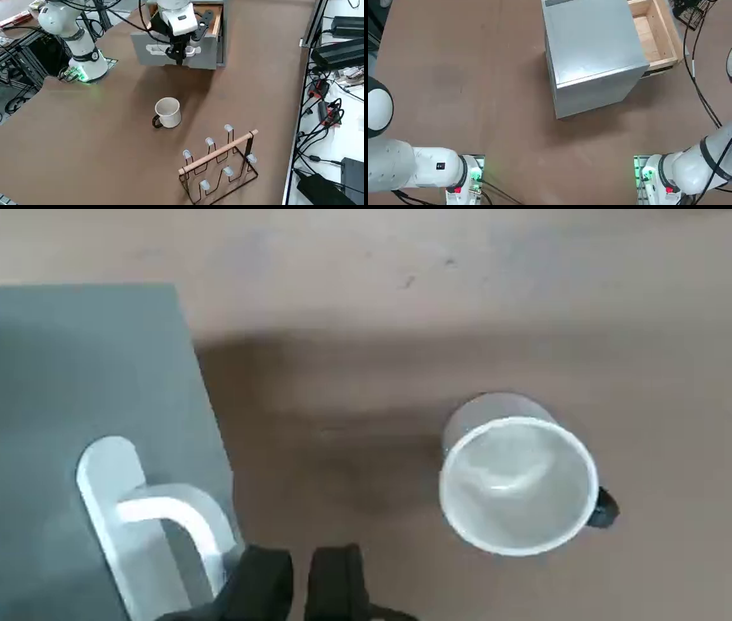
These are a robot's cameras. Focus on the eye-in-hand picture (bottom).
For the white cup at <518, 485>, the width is 3.7 inches.
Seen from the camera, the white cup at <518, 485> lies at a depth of 15.3 inches.
